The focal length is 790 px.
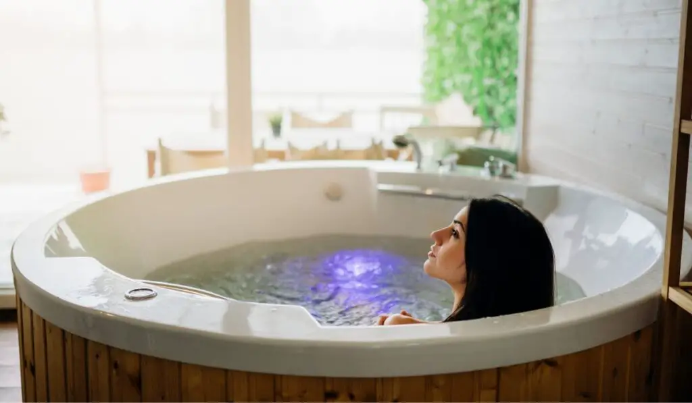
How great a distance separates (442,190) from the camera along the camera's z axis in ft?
10.7

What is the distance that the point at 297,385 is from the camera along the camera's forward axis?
133 centimetres

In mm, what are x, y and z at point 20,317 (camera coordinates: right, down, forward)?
(-723, 258, 1752)

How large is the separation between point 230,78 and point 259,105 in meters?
0.45

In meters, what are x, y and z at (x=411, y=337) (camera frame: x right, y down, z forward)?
(0.11, 0.23, 1.33)

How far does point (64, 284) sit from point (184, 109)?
2.79 meters

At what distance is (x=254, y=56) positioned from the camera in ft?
11.5

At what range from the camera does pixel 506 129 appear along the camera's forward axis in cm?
391

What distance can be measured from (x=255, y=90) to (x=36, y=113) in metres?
1.00

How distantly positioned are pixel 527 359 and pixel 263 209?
2.09 m

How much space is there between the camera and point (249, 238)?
3.28 metres

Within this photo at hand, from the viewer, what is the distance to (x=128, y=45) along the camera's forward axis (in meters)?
3.94

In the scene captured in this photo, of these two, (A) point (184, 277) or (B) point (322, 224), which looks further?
(B) point (322, 224)

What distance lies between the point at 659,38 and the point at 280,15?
191 cm

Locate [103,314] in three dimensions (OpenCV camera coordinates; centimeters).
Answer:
(-44, 20, 142)

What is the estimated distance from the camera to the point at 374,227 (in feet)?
11.1

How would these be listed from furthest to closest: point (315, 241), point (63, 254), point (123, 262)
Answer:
point (315, 241) > point (123, 262) > point (63, 254)

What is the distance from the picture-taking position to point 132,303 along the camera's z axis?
4.84ft

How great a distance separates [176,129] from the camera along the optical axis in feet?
12.7

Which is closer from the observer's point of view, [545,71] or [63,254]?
[63,254]

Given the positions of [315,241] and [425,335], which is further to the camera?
[315,241]

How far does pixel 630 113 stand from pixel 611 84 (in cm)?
20

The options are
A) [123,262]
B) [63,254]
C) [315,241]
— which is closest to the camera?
[63,254]
